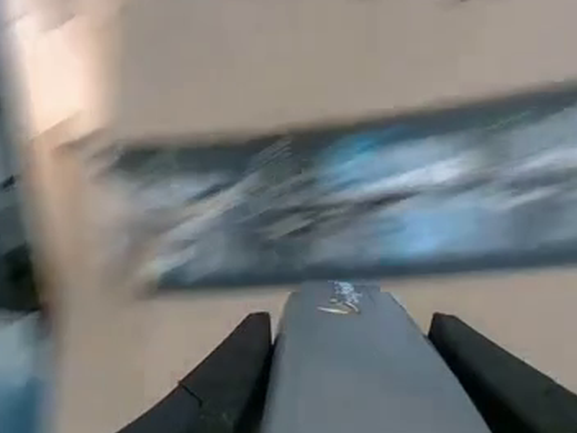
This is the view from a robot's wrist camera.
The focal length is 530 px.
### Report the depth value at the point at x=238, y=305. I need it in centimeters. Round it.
33

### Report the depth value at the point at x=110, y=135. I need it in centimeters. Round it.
41

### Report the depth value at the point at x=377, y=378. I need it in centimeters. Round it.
8

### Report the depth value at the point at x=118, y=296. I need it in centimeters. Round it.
37

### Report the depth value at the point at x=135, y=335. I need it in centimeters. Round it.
36

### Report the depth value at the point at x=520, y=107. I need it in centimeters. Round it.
22

